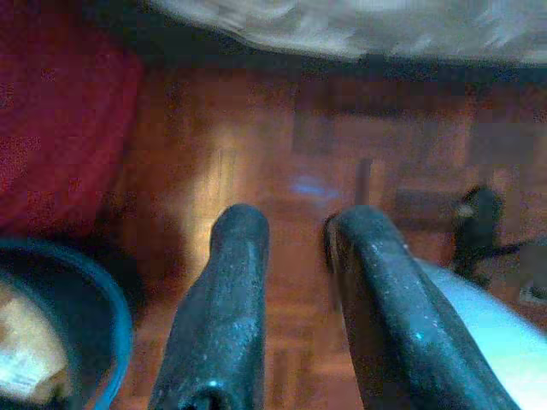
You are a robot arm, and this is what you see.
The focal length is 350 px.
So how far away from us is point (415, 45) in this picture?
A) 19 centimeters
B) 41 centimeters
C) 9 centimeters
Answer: B) 41 centimeters
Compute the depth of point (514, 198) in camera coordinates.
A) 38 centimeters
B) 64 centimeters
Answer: B) 64 centimeters
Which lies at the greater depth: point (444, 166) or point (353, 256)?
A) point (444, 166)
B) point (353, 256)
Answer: A) point (444, 166)
